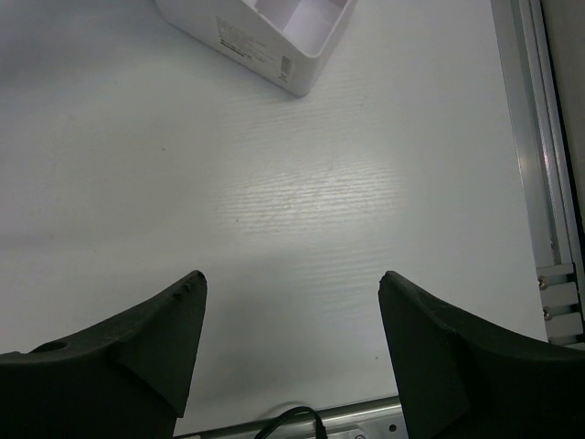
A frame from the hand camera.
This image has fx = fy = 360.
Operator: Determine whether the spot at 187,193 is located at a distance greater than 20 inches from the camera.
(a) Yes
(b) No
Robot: b
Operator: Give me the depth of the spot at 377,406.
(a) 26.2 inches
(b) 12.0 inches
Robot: b
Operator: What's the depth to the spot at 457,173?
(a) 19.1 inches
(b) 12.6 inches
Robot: b
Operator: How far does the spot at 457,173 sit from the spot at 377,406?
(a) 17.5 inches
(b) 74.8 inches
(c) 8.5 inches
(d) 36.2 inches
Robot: c
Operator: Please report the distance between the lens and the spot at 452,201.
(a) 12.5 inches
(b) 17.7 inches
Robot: a
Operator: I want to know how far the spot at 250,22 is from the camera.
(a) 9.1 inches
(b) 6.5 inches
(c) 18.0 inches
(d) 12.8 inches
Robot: a
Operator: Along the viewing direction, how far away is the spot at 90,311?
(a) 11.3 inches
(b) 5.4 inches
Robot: a
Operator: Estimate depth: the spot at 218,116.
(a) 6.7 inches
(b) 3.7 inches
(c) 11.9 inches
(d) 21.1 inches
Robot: c
